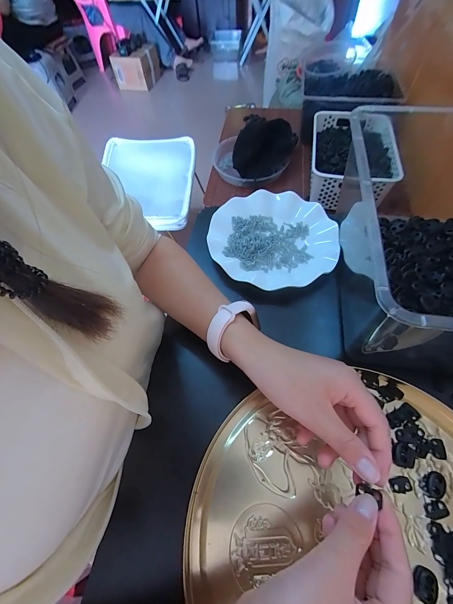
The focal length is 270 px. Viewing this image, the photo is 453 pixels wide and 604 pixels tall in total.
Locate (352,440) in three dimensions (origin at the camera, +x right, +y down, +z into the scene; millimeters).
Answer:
(93, 103, 201)

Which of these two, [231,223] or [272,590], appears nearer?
[272,590]

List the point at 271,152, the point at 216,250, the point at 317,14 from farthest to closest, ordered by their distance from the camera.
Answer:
1. the point at 317,14
2. the point at 271,152
3. the point at 216,250

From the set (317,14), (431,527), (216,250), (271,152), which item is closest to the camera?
(431,527)

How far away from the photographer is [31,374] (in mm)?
147

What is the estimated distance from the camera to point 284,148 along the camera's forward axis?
2.627 feet

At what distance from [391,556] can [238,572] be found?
5.02 inches

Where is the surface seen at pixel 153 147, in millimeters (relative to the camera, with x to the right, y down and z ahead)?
(-362, -760, 1333)

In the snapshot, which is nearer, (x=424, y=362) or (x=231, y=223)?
(x=424, y=362)

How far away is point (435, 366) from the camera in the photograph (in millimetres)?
302

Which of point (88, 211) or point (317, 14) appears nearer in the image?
point (88, 211)

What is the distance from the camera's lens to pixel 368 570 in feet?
0.615

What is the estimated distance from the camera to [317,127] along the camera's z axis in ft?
2.736

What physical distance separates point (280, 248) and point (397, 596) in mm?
349

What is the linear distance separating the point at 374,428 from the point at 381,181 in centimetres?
62.9

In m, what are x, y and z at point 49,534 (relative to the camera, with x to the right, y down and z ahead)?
(-0.109, 0.143, 0.166)

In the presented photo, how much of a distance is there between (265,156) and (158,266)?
68.0 centimetres

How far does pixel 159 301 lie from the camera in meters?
0.312

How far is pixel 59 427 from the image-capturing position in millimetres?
162

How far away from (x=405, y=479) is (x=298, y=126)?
3.240 ft

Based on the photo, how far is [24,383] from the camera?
145 millimetres

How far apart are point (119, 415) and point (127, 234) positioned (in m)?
0.164

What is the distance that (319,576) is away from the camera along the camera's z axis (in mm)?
156
